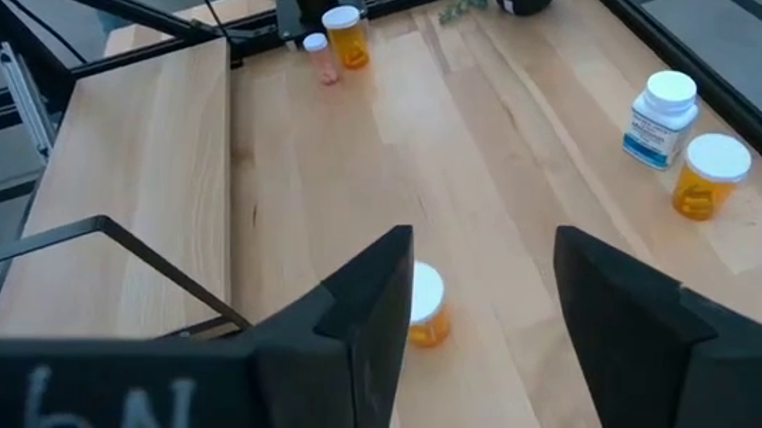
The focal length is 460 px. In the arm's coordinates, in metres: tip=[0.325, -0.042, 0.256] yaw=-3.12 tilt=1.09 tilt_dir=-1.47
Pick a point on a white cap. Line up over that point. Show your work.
White cap: at (717, 152)
Spot straight below the gripper: below the image
Offset right in the image ≈ 0.183 m
Offset up in the image ≈ 0.191 m
Image right, in the arm's axes = (cos(yaw), sin(yaw)) = (cos(-3.12), sin(-3.12)) = (-1.000, -0.022)
Image up, in the arm's axes = (-sin(yaw), cos(yaw)) = (0.022, -1.000)
Move = offset right × image right + offset up × image up = 0.183 × (-1.000, -0.022) + 0.191 × (0.022, -1.000) = (-0.179, -0.195) m
Goal = tip + move = (0.325, -0.042) + (-0.179, -0.195) = (0.146, -0.237) m
Length of the move = √((-0.179)² + (-0.195)²) = 0.265 m
Already lined up (within 0.02 m)? 0.265 ≥ 0.02, so no
